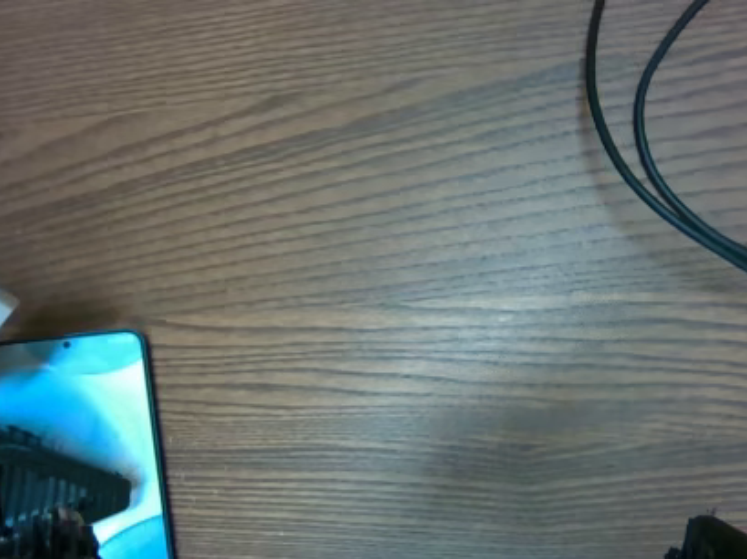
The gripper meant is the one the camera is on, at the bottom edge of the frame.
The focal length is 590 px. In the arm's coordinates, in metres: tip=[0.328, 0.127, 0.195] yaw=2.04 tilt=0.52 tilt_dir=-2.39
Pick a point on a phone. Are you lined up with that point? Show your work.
Phone: pixel (68, 384)
Spot straight below the gripper: (459, 423)
Gap right in the image: about -0.201 m
Gap up in the image: about 0.017 m
Image right, in the arm's axes = (cos(yaw), sin(yaw)) = (cos(2.04), sin(2.04)) = (-0.452, 0.892)
Image up, in the arm's axes = (-sin(yaw), cos(yaw)) = (-0.892, -0.452)
Move = gap right * image right + gap up * image up = -0.201 * (-0.452, 0.892) + 0.017 * (-0.892, -0.452) = (0.076, -0.187) m
Target = tip + move = (0.328, 0.127) + (0.076, -0.187) = (0.404, -0.060) m
Distance to move = sqrt(0.076^2 + (-0.187)^2) = 0.202 m
Lined up (within 0.02 m)? 0.202 >= 0.02, so no
